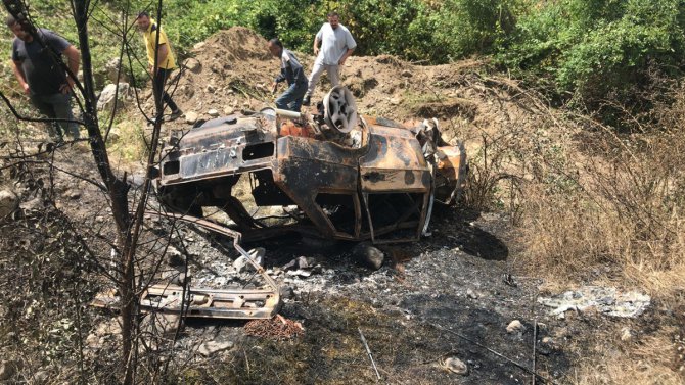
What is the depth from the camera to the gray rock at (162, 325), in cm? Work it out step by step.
Edge pixels: (141, 321), (178, 326)
Real size across the line of sight ≈ 29.1 cm
Size in the image = √((178 - 141)² + (326 - 321)²) = 37 px
Focal length ≈ 610 px
Depth = focal length · real size / size in the image = 610 · 29.1 / 37 = 479.8 cm
